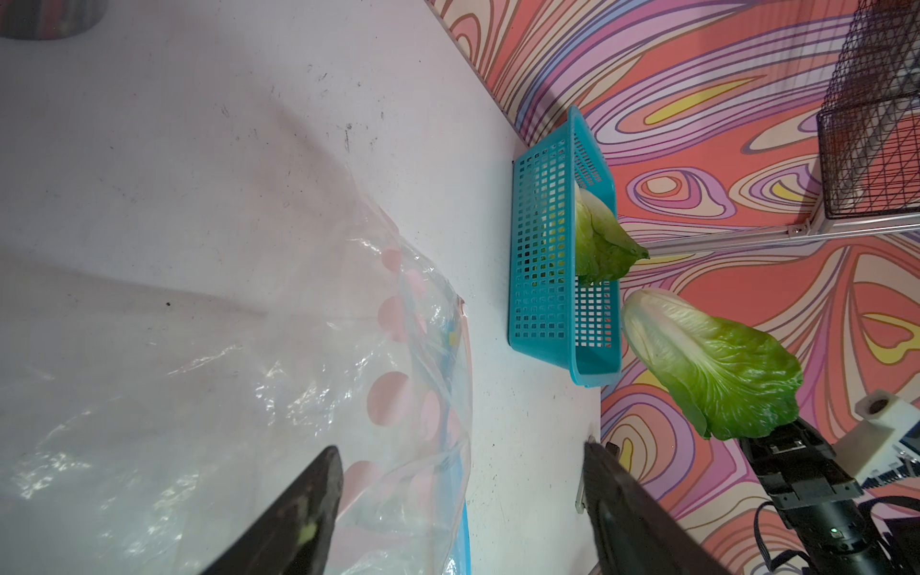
Straight-line range from the fingertips to the green leaf at (723,366): 38 cm.
The teal basket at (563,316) lies roughly 32 cm from the fingertips.
